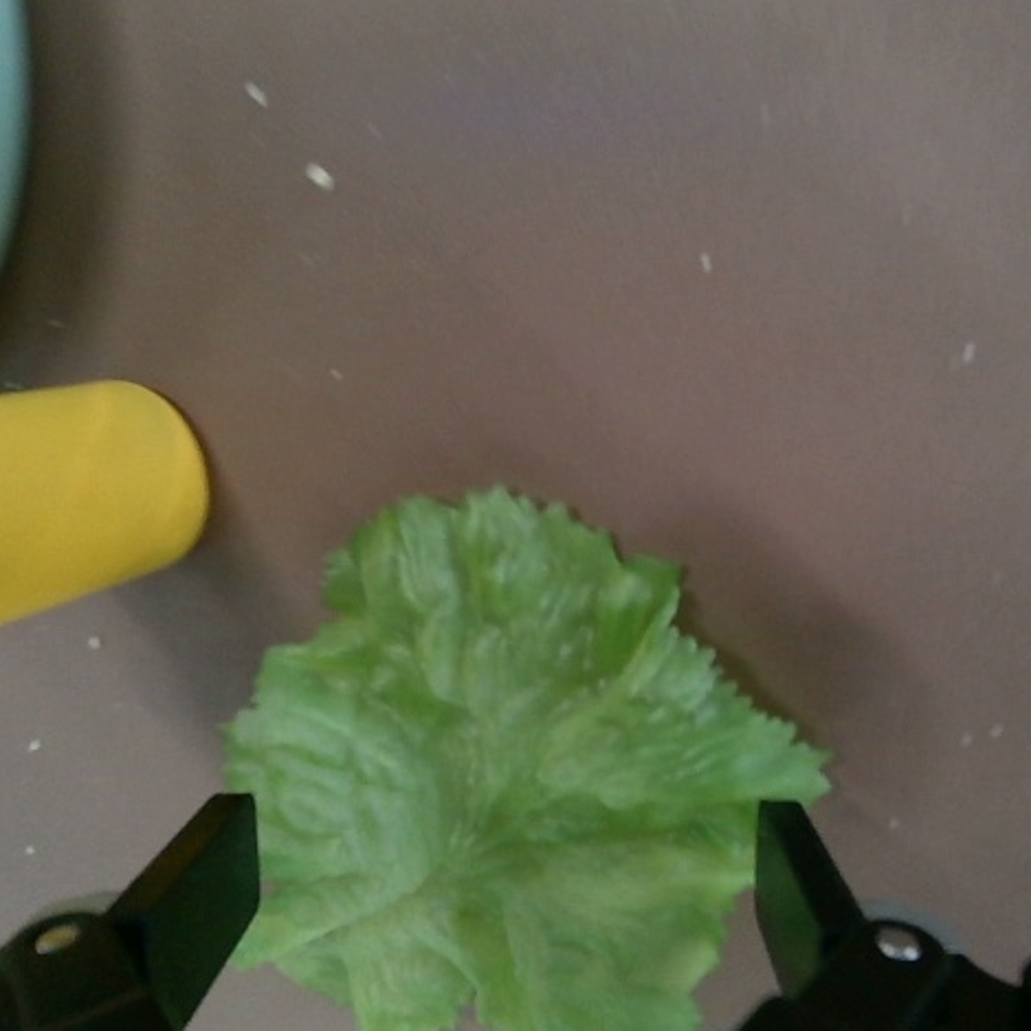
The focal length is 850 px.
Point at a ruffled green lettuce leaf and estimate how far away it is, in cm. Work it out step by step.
Position in the image: (508, 788)
Edge pixels: (262, 662), (728, 914)
Size in pixels = sqrt((728 - 262)^2 + (914 - 662)^2) = 530 px
Real size ≈ 10.9 cm
Depth = focal length * real size / size in pixels = 850 * 10.9 / 530 = 17.5 cm
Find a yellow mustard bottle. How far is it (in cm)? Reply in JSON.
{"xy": [14, 517], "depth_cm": 15.6}
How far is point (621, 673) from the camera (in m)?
0.159
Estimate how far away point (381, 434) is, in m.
0.181
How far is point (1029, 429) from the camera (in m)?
0.131
